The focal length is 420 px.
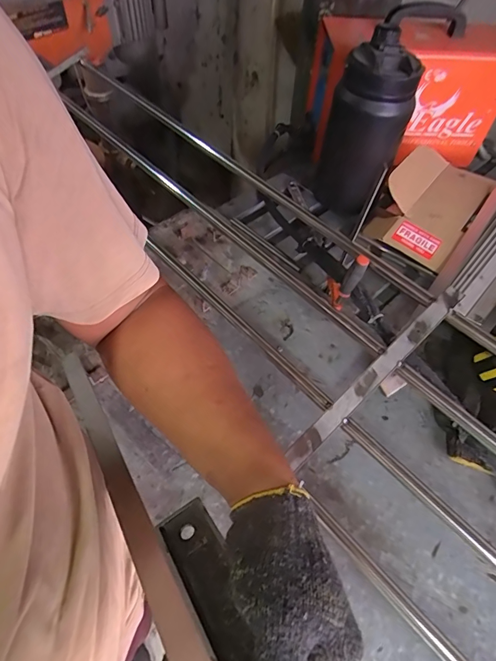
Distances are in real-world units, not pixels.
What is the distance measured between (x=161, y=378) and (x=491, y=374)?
0.482m

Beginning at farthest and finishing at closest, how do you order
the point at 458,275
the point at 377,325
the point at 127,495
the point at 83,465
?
the point at 458,275 → the point at 377,325 → the point at 127,495 → the point at 83,465

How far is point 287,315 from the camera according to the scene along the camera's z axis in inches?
26.51

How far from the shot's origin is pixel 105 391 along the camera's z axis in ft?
1.918

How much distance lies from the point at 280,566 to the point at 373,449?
280 mm

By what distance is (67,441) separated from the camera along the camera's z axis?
35.0 cm

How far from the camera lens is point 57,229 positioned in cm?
27.6

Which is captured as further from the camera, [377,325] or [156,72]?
[156,72]

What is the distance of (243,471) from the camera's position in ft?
1.015

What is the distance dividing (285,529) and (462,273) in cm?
57.2

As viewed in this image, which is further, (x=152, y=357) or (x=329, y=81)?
(x=329, y=81)

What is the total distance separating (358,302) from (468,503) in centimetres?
29.8

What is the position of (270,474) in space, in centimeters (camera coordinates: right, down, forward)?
(1.6, 10.4, 30.1)

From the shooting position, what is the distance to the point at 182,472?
522 mm

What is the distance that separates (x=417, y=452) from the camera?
54.9 cm

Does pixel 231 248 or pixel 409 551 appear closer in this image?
pixel 409 551

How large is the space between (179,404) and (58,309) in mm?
123

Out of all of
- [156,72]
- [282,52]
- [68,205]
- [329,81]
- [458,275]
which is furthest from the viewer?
[156,72]

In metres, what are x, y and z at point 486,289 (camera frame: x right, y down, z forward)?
(0.370, -0.064, 0.648)

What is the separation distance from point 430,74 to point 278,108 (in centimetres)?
65.9

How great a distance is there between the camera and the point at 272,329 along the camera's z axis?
65.1 centimetres

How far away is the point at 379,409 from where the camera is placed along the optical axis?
59.0 cm

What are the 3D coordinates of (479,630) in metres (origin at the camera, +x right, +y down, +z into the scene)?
(0.245, 0.318, 0.441)
